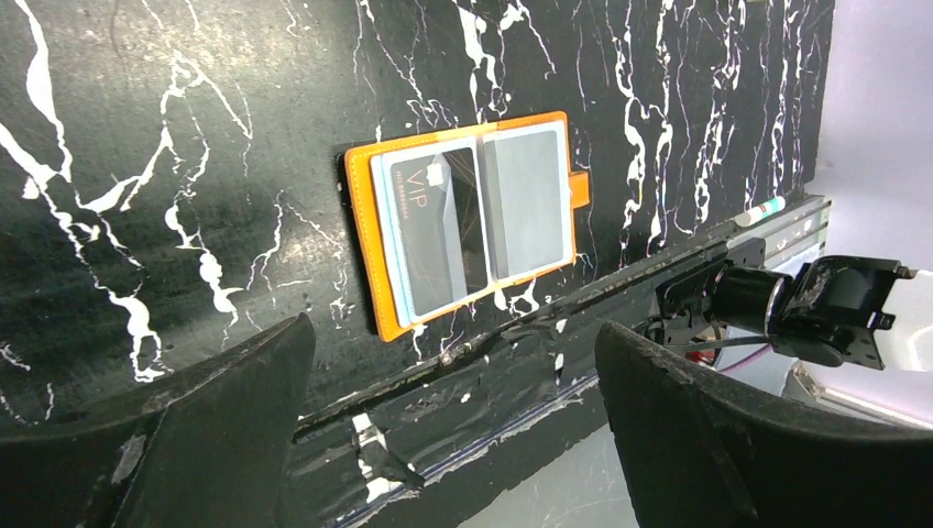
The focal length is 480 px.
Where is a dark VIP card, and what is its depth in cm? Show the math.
Location: (432, 178)
Edges: (430, 155), (454, 302)
Size in pixels = √((454 − 430)² + (302 − 155)²) = 149 px
True size ≈ 8.5 cm
Distance from the camera = focal length × true size ÷ size in pixels = 480 × 8.5 ÷ 149 = 27.4 cm
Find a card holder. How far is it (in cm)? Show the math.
Location: (464, 193)
Edges: (457, 128), (491, 292)
Size in pixels = √((491 − 457)² + (292 − 128)²) = 167 px
True size ≈ 10.0 cm
Distance from the camera = focal length × true size ÷ size in pixels = 480 × 10.0 ÷ 167 = 28.7 cm
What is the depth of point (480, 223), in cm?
27.9
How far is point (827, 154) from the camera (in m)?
0.610
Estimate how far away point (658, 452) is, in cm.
10.1
